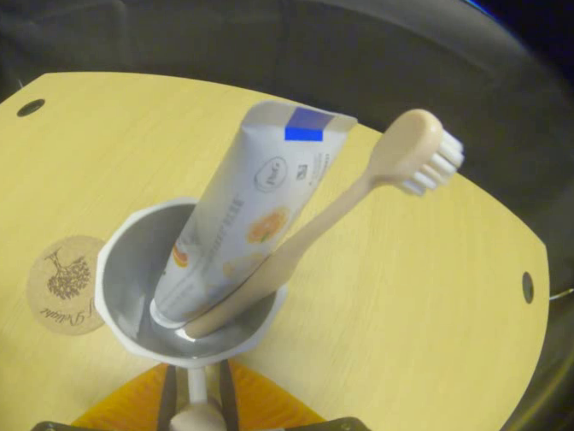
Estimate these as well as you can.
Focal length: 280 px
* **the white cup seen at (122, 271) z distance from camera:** 11.4 cm.
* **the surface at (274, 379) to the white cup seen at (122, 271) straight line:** 13.8 cm.
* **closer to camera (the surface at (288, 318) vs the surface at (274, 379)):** The surface at (274, 379).
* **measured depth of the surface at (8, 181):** 19.9 cm.
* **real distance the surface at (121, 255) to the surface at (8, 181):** 27.4 cm.
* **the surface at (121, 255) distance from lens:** 11.2 cm.
